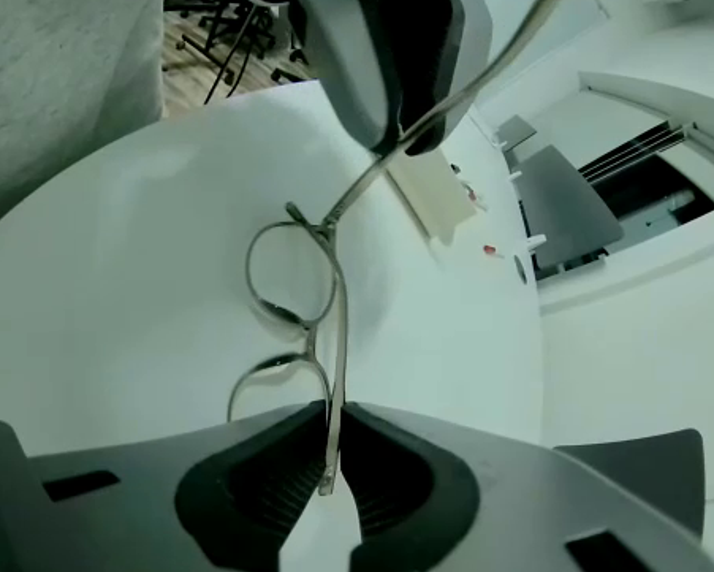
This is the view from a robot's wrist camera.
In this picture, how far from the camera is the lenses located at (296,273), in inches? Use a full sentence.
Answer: The distance from the camera to the lenses located at (296,273) comes out to 5.4 in.
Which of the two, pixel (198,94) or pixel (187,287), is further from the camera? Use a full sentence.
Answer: Ranking pixel (198,94) and pixel (187,287) by depth, the farther comes out as pixel (198,94).
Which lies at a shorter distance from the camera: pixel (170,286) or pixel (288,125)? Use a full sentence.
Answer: Checking pixel (170,286) against pixel (288,125), the one with less depth is pixel (170,286).
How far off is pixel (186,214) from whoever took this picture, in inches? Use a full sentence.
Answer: Pixel (186,214) has a depth from the camera of 4.1 in.
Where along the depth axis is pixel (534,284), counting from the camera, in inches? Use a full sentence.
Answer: The range from the camera to pixel (534,284) is 21.8 in.
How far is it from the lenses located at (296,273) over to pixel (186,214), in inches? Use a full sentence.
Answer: The real-world distance between the lenses located at (296,273) and pixel (186,214) is approximately 2.7 in.
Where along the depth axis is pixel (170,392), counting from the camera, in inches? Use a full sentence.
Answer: The distance from the camera to pixel (170,392) is 3.1 in.
